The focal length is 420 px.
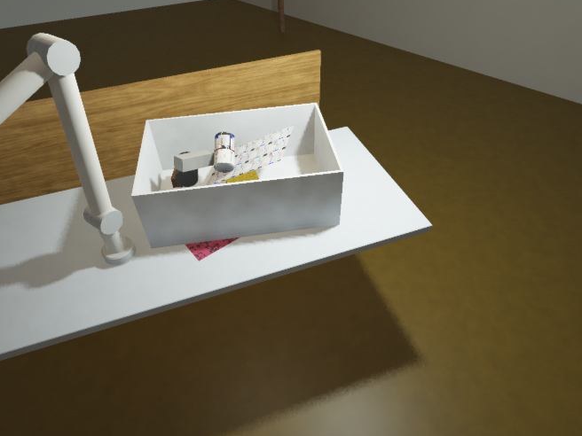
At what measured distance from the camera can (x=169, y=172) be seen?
156.4 cm

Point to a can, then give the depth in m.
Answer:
(224, 151), 1.322 m

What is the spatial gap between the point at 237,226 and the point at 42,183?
1.078 m

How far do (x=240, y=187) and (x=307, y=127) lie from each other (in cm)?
48.0

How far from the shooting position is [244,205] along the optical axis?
1232 millimetres

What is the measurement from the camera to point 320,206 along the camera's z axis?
1.285 meters

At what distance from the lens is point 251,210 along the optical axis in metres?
1.251

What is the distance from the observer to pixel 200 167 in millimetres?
1329

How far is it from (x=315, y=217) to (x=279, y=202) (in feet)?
0.448

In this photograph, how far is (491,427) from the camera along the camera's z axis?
61.84 inches

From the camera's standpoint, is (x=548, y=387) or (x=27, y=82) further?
(x=548, y=387)

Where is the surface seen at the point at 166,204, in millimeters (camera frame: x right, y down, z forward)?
(-355, -40, 1184)

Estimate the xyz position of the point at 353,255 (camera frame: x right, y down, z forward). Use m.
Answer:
(0.321, 0.192, 2.157)

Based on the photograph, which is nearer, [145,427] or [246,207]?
[246,207]

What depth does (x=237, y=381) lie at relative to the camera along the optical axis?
67.22 inches

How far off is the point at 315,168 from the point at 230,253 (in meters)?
0.492

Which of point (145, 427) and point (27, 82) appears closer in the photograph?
point (27, 82)

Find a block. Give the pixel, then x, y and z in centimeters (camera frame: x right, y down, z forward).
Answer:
(193, 160), at (-30.5, -18.0, 130.0)

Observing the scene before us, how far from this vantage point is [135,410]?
5.361 feet
